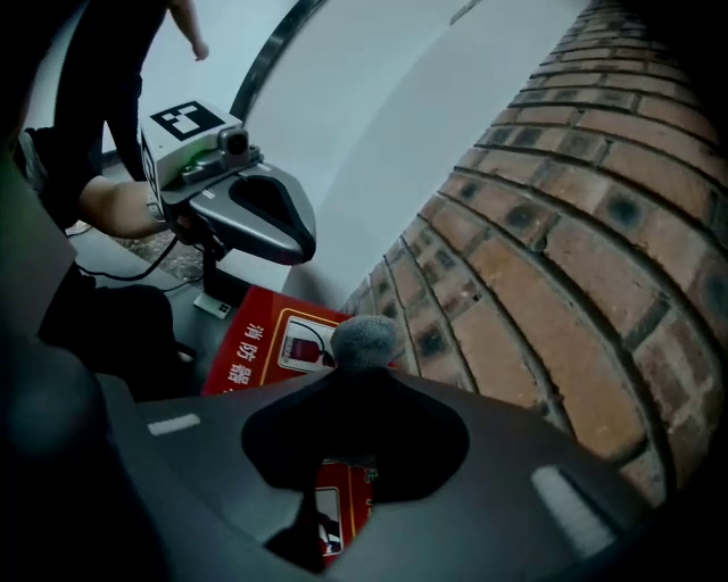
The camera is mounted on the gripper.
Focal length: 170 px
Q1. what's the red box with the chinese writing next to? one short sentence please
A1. the red box is next to the brick wall.

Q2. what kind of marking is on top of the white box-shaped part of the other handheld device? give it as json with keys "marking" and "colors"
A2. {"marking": "square fiducial tag", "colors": ["black", "white"]}

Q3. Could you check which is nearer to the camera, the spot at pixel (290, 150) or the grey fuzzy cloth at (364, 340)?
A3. The grey fuzzy cloth at (364, 340).

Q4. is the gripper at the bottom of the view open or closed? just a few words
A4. closed on something grey and fuzzy

